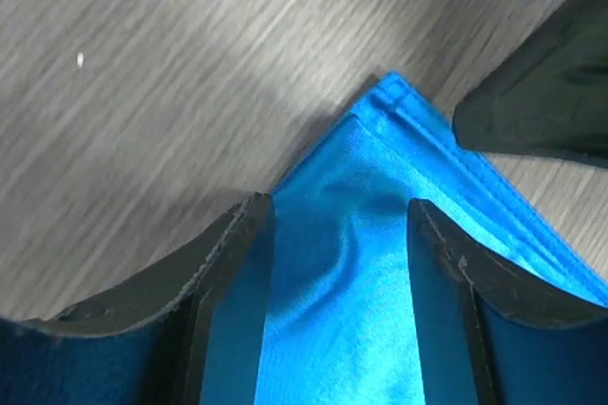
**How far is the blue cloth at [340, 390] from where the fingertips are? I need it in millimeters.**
59

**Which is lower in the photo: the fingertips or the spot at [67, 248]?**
the spot at [67, 248]

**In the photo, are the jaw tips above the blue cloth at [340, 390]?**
yes

